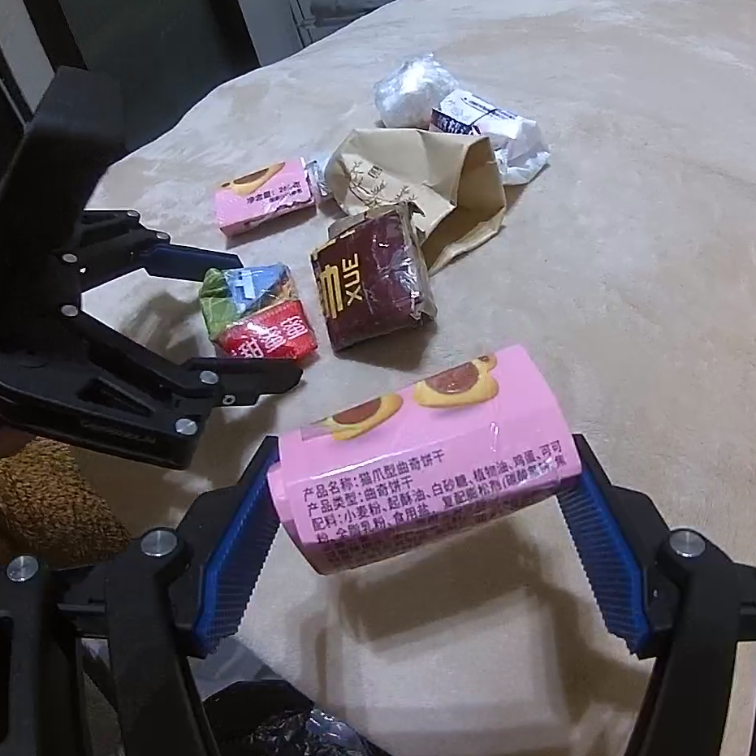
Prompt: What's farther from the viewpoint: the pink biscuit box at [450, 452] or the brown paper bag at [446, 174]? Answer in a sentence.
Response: Out of the pink biscuit box at [450, 452] and the brown paper bag at [446, 174], the one further from the camera is the brown paper bag.

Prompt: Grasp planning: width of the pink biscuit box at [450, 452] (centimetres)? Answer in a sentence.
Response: The pink biscuit box at [450, 452] is approximately 3.3cm in width.

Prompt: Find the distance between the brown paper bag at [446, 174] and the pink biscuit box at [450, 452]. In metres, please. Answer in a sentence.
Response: The pink biscuit box at [450, 452] lies at a distance from the brown paper bag at [446, 174] of about 0.170m.

